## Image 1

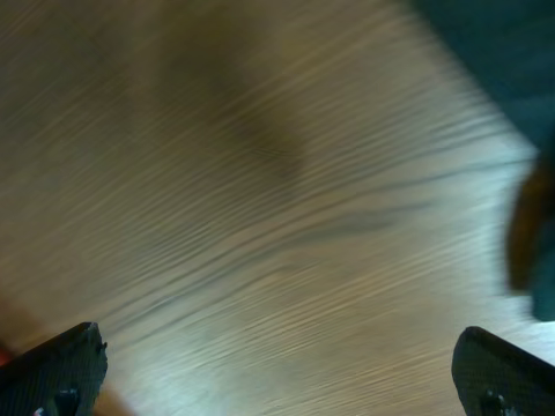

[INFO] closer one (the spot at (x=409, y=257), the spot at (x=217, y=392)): spot at (x=409, y=257)
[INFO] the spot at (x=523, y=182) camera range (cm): 14
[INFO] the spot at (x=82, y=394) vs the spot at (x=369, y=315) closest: spot at (x=82, y=394)
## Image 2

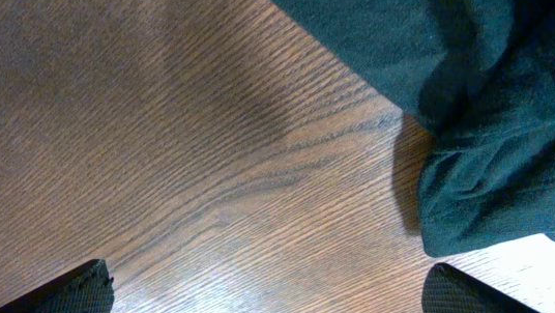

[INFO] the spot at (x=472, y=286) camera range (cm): 8
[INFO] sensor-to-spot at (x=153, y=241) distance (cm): 18
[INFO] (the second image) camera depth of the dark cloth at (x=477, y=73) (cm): 12
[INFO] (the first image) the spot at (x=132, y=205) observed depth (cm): 16
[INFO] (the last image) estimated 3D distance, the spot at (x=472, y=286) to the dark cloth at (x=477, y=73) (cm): 8
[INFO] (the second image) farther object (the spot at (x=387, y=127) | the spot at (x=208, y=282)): spot at (x=208, y=282)
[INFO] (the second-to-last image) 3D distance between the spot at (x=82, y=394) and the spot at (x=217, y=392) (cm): 13
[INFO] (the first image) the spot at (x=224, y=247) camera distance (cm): 17
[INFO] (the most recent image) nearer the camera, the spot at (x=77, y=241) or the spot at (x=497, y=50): spot at (x=497, y=50)
